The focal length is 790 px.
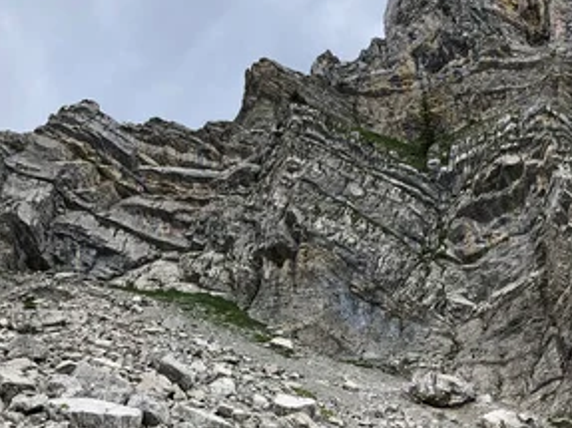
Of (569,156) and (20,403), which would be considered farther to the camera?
(569,156)

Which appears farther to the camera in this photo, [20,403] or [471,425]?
[471,425]

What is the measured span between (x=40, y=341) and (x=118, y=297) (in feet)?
80.9

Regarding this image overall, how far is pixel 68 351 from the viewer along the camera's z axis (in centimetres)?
3648

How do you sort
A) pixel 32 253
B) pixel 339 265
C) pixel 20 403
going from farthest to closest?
1. pixel 32 253
2. pixel 339 265
3. pixel 20 403

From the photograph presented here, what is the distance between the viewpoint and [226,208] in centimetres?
8058

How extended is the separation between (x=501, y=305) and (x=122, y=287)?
33.7 metres

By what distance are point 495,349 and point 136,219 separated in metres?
41.0

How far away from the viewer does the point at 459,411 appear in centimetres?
4679

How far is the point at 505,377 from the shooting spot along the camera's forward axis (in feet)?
177

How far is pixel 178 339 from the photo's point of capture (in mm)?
47680

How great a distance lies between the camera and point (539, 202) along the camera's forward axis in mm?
63539

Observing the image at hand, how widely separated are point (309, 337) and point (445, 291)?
469 inches

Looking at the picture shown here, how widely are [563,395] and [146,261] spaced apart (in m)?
43.5

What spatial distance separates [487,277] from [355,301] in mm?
10931

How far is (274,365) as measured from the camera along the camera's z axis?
48111 millimetres

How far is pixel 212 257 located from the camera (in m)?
75.6

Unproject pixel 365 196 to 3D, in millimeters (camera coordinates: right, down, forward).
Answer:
(7395, -1616, 72998)

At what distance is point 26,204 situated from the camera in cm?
8035

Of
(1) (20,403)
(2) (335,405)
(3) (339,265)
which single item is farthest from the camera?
(3) (339,265)

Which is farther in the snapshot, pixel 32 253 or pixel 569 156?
pixel 32 253

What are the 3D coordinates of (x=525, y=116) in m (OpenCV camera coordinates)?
(21.76, -8.90, 71.18)

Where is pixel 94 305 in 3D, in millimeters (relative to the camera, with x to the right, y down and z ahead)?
(-12957, 6377, 55605)
